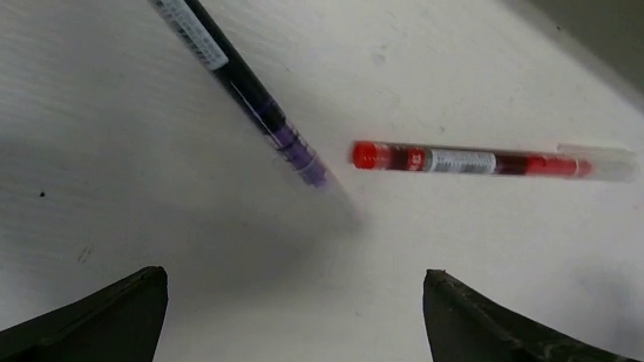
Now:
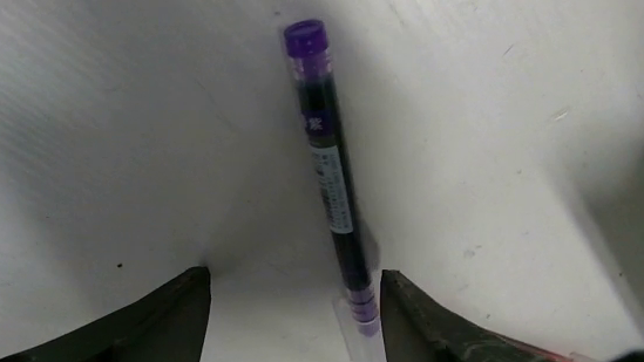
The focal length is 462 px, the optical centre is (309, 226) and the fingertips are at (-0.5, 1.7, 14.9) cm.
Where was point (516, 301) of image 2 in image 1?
[463, 101]
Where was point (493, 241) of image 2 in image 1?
[396, 35]
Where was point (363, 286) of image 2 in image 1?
[278, 124]
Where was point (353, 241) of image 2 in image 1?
[236, 71]
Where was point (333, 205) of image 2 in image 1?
[192, 36]
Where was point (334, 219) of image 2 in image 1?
[203, 54]
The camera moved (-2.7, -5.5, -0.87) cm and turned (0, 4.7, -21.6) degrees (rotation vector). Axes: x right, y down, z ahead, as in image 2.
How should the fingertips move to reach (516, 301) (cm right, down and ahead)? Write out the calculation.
Same point in image 1: (463, 101)
Lens distortion: small
Without the rotation = (463, 101) rotated by (0, -4.7, 21.6) degrees = (457, 161)
Shift in y = 161 − 301 = -140 px
Pixels from centre = 161 − 226 = -65 px
Depth = (focal length × move down − pixels from centre × move ahead) ÷ shift = (462 × (-5.5) − (-65) × (-0.87)) ÷ (-140) = (-2541 − 56.55) ÷ (-140) = -2597.55 ÷ (-140) = 18.6 cm
Right of the camera = (x − centre x) × depth ÷ focal length = (516 − 309) × 18.6 ÷ 462 = 8.3 cm
Down from the camera = (y − centre y) × depth ÷ focal length = (301 − 226) × 18.6 ÷ 462 = 3.0 cm
From the fingertips = (right, down, depth) − fingertips = (8.3, 3.0, 18.6) − (-0.5, 1.7, 14.9) = (8.8, 1.3, 3.7) cm
Between the fingers? no
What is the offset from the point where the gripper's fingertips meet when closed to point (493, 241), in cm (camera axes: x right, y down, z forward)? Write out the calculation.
Same point in image 1: (396, 35)
Lens distortion: small
Without the rotation = (396, 35) rotated by (0, -4.7, 21.6) degrees = (421, 76)
Shift in y = 76 − 241 = -165 px
Pixels from centre = 76 − 226 = -150 px
Depth = (focal length × move down − pixels from centre × move ahead) ÷ shift = (462 × (-5.5) − (-150) × (-0.87)) ÷ (-165) = (-2541 − 130.5) ÷ (-165) = -2671.5 ÷ (-165) = 16.2 cm
Right of the camera = (x − centre x) × depth ÷ focal length = (493 − 309) × 16.2 ÷ 462 = 6.5 cm
Down from the camera = (y − centre y) × depth ÷ focal length = (241 − 226) × 16.2 ÷ 462 = 0.5 cm
From the fingertips = (right, down, depth) − fingertips = (6.5, 0.5, 16.2) − (-0.5, 1.7, 14.9) = (7.0, -1.2, 1.3) cm
Between the fingers? no
